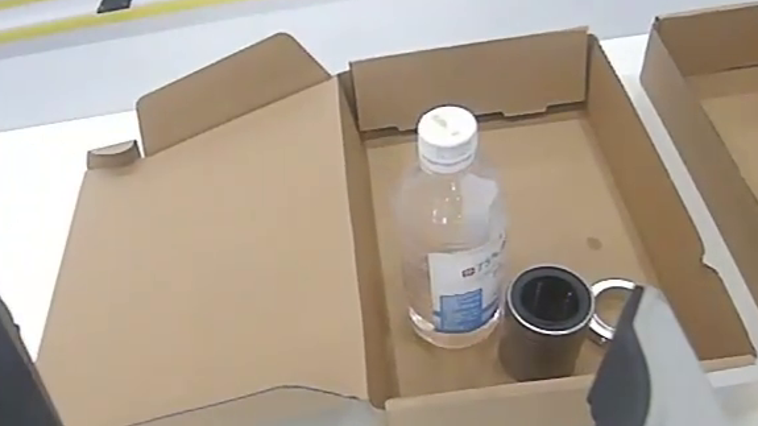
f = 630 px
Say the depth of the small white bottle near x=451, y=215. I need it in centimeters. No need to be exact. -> 34 cm.
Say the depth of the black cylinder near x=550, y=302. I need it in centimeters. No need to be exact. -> 39 cm.
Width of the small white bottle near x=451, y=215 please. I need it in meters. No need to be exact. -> 0.06 m.
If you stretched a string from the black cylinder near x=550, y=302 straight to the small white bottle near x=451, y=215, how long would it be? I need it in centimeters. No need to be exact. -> 10 cm.
